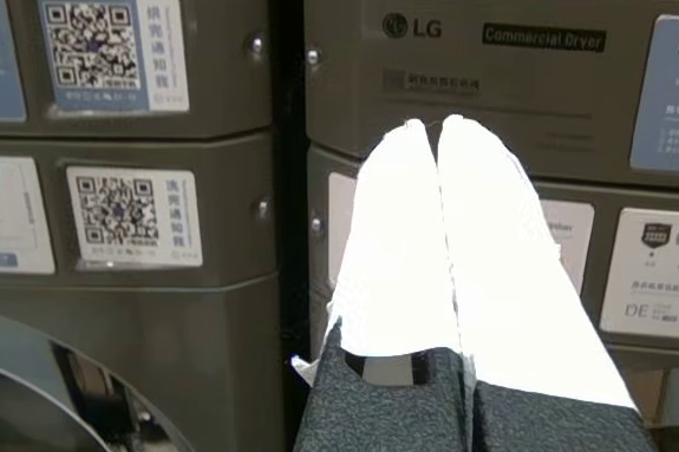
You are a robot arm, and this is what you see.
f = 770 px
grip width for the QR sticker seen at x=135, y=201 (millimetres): 98
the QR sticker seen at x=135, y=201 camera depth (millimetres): 600
